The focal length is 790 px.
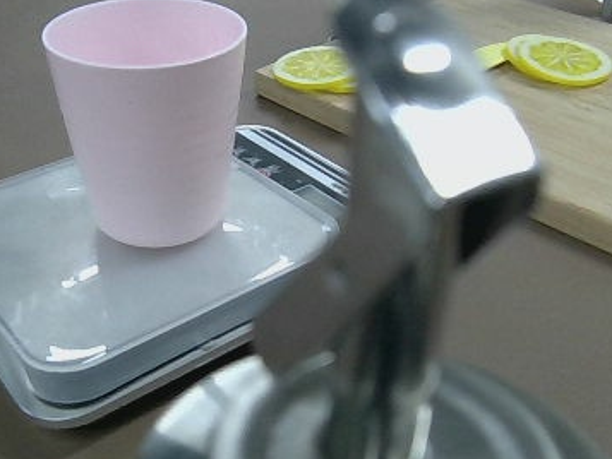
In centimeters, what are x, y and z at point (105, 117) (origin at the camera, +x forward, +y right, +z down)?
(28.1, -7.1, -4.0)

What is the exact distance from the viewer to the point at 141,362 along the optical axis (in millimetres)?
285

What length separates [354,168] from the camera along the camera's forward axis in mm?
85

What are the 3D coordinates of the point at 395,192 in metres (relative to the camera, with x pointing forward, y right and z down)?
(0.077, 0.008, -0.003)

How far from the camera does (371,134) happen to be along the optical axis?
0.080m

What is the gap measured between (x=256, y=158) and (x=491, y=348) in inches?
6.46

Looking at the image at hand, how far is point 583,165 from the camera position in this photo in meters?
0.433

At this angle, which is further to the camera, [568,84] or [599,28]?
[599,28]

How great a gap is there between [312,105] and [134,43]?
18.7 centimetres

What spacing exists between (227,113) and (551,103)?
261 millimetres

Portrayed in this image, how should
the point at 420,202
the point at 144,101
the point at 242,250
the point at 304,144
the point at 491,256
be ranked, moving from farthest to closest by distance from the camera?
the point at 304,144 → the point at 491,256 → the point at 242,250 → the point at 144,101 → the point at 420,202

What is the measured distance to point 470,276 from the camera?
38.0cm

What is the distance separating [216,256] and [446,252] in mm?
254

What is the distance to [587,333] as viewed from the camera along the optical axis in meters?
0.347

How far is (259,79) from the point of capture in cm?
53.5

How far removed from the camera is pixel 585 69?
1.694 feet

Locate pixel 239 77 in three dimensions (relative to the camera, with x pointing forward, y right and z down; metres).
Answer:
(0.304, -0.026, -0.057)

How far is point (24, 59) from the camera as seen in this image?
0.595m

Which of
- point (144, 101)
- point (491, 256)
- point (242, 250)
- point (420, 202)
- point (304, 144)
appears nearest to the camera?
point (420, 202)

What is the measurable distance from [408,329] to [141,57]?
0.278m

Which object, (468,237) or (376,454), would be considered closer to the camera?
(468,237)

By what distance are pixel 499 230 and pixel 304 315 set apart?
33 millimetres

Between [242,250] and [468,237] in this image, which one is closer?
[468,237]
